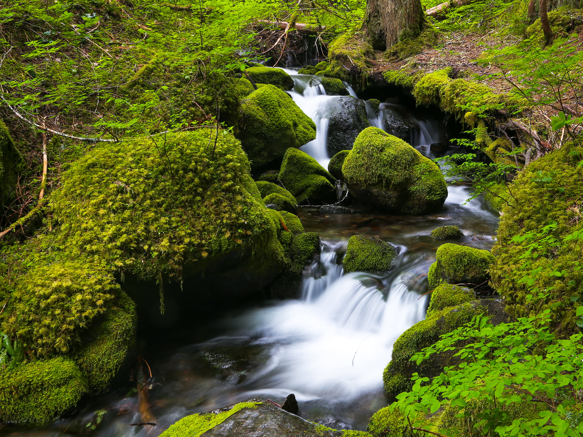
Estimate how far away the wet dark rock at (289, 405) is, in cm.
344.9
